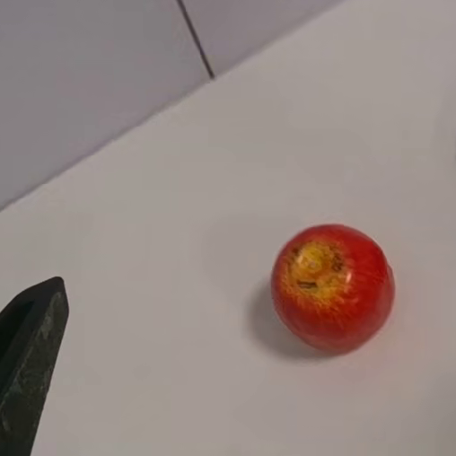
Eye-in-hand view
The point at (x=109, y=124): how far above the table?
Its height is 1.7 centimetres.
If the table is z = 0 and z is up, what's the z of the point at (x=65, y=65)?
It's 9.2 centimetres up.
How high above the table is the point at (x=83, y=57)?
It's 9.0 centimetres up.
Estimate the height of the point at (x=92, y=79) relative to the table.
Its height is 6.7 centimetres.
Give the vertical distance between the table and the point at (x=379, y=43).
It's 0.0 centimetres up.
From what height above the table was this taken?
The camera is at 36.3 centimetres.
